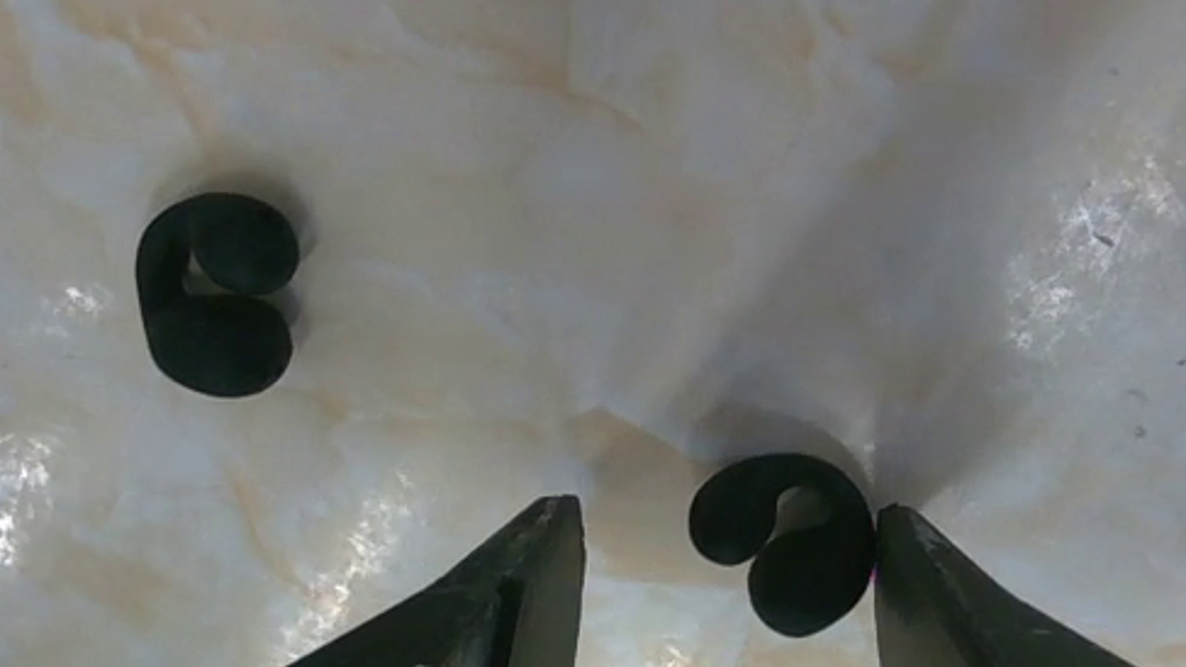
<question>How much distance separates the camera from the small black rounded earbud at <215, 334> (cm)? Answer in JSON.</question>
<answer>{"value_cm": 13.7}</answer>
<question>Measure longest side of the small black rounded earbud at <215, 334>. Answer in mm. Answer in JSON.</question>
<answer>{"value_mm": 27}</answer>
